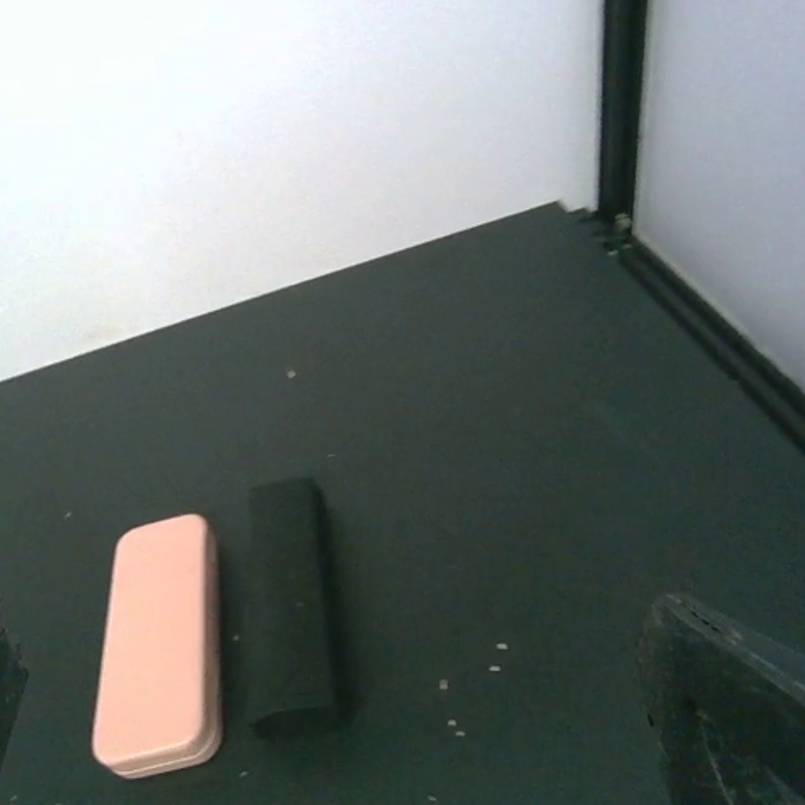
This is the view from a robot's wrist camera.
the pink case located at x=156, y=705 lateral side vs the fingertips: left
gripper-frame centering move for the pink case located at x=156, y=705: 9 cm to the left, then 25 cm down
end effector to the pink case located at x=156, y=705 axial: 19 cm
